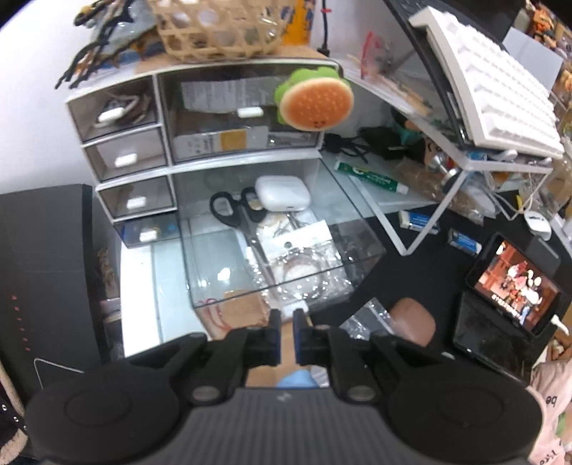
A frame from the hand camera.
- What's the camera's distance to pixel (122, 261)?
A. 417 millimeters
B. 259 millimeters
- B.
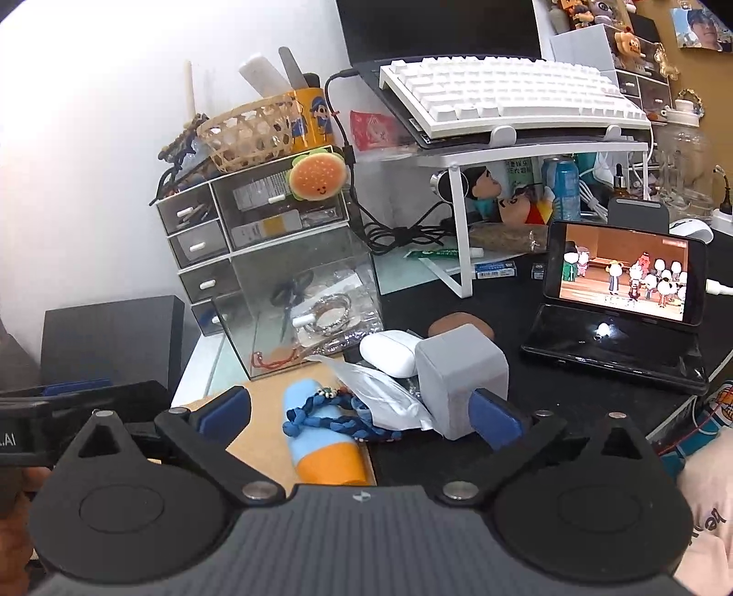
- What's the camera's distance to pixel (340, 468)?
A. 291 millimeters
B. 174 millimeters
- B.
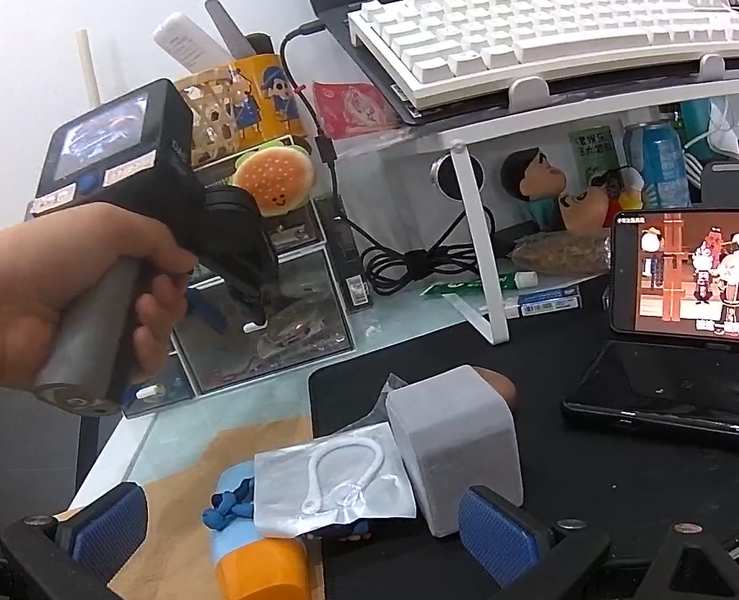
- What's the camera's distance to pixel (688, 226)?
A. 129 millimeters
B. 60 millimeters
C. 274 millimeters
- C.
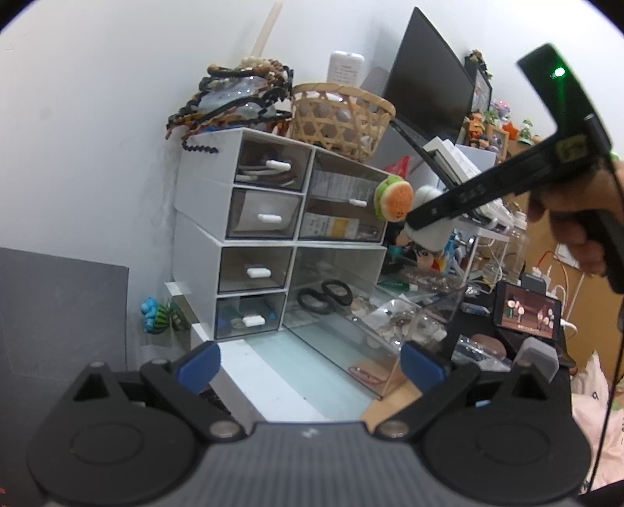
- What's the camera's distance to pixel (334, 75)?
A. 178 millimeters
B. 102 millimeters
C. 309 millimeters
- C.
